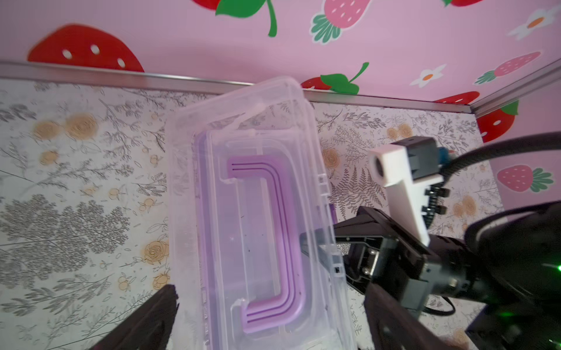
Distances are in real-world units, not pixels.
Point x=469, y=320 and point x=486, y=281 are 0.339 meters apart.
As far as I can tell, point x=362, y=143 is 0.415 meters from the camera.
Given point x=483, y=164 and point x=70, y=330, the farther one from the lens is point x=483, y=164.
Of point x=166, y=242 and point x=469, y=320, the one with the larger depth is point x=469, y=320.
Of point x=486, y=281 and point x=56, y=54, the one farther from the camera is point x=56, y=54.
The straight-line distance between point x=483, y=164 and point x=70, y=330 is 0.857 meters.
The distance of point x=166, y=242 from point x=362, y=143 is about 0.402 meters.
